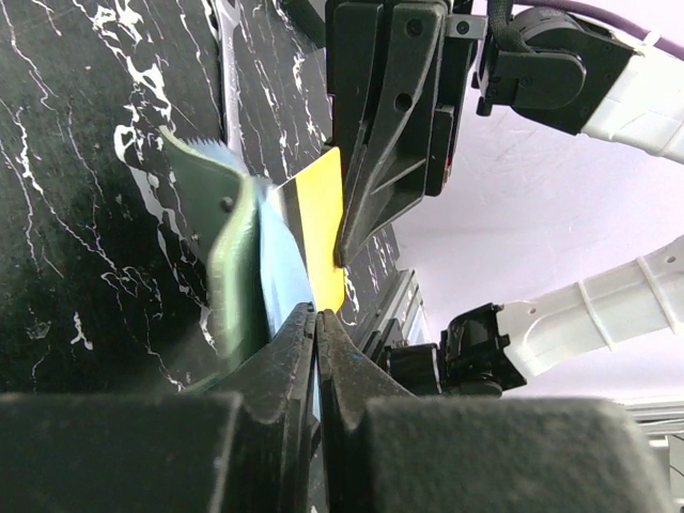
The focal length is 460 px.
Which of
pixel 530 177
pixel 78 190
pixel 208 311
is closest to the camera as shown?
pixel 78 190

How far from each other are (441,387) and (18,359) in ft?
1.344

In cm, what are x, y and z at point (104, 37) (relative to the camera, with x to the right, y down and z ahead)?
(-11.9, -11.0, 22.6)

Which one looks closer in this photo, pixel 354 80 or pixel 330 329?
pixel 330 329

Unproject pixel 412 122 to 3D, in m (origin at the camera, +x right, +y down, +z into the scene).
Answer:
(0.036, -0.069, 0.242)

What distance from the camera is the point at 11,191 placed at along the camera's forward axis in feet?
0.537

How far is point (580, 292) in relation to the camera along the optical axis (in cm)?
44.6

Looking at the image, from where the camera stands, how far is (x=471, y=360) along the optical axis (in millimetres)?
470

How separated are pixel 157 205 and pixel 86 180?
1.75 inches

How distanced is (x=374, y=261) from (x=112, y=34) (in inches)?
16.78

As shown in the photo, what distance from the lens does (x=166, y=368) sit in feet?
0.721

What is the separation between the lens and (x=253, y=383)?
8.3 centimetres

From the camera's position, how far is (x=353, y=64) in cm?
22.9

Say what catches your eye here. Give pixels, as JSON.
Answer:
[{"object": "green cover", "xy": [230, 241]}]

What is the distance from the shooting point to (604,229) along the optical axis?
698 mm

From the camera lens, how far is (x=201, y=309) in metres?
0.254

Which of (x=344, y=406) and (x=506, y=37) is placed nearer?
(x=344, y=406)

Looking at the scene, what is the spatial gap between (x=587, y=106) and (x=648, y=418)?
64.0 cm
